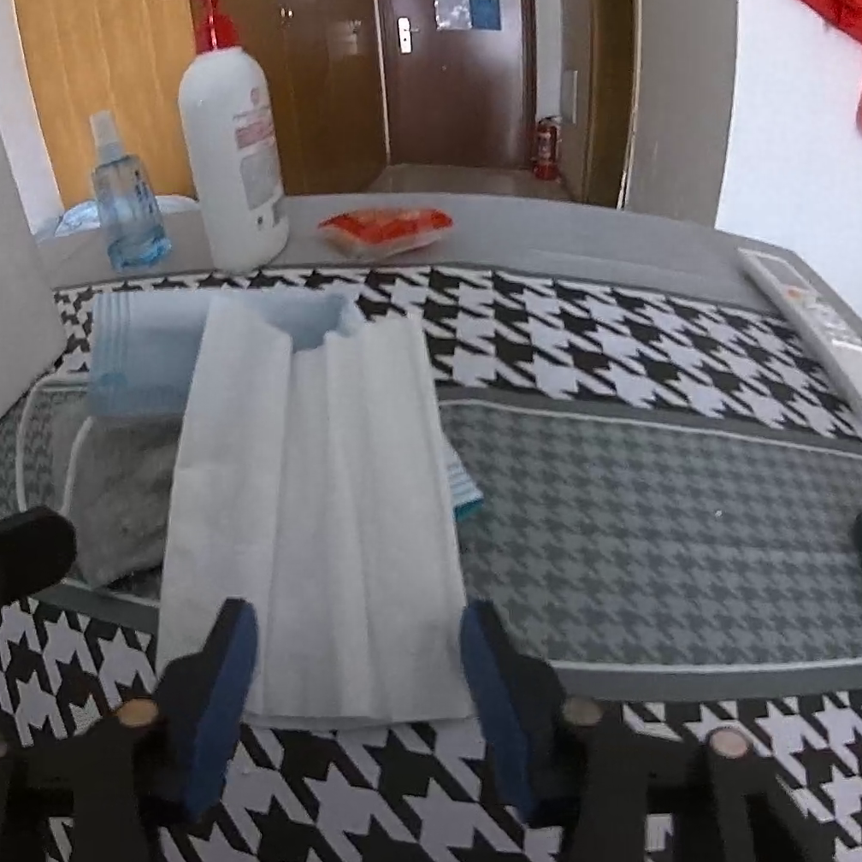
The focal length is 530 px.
Question: Which way would a fan aimed from the remote control at <791, 302> at the white tissue at <311, 498> push the air, left or right as seen by the camera?
Answer: Left.

Question: If a sideways scanning beam hits the white tissue at <311, 498> after the remote control at <791, 302>, is it travelling toward the left or right?
Answer: Left.

Question: Which of the remote control at <791, 302> or the white tissue at <311, 498> could the wrist camera touch with a shorter straight move?
Answer: The white tissue.

Question: If the only one of the white tissue at <311, 498> and the remote control at <791, 302> left unmoved is the one nearest the lens, is the white tissue at <311, 498> left unmoved?
Answer: Yes.

